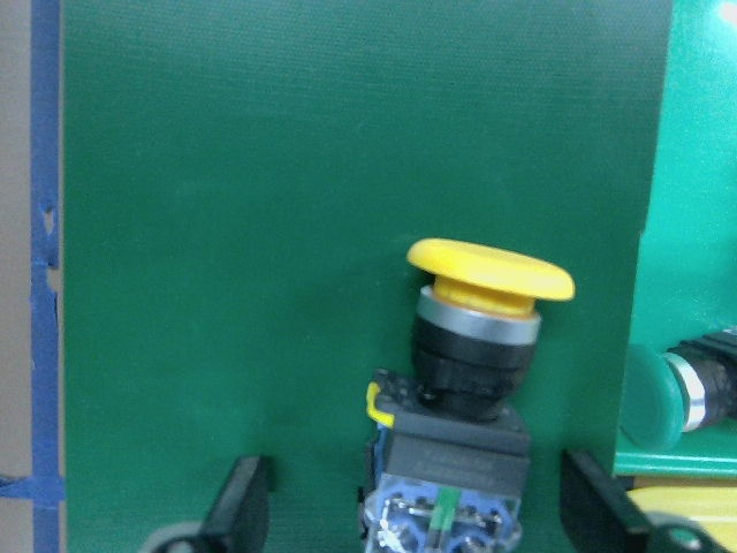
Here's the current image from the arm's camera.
What's the length of the vector from point column 100, row 66 to the button at pixel column 472, row 370? Report lengths in cm. No need to be exact. Don't use digits.
Answer: Eleven centimetres.
Is point column 22, row 418 nearer to the point the photo was taken from than point column 394, row 305?
Answer: No.
Hey, which is nearer the camera, point column 77, row 467 or point column 14, row 130?
Answer: Point column 77, row 467.
From this vantage point, how far off is the button at pixel column 472, row 370? Report lengths in cm. No need to be exact. Don't use digits.
Answer: Twelve centimetres.
Camera distance of point column 513, row 105? Report lengths in cm. No need to be exact. Don't use digits.
Answer: Fourteen centimetres.
Judge whether point column 100, row 66 lies more than 30 centimetres away from the camera.
Answer: No.
what's the real distance point column 77, row 467 to point column 394, row 305
Report lengths in cm. No need to be exact. Don't use digits.
Answer: Nine centimetres.
What's the depth of point column 614, row 495 in this frame? Report lengths in cm. No need to be exact. Don't use digits.
Answer: Twelve centimetres.
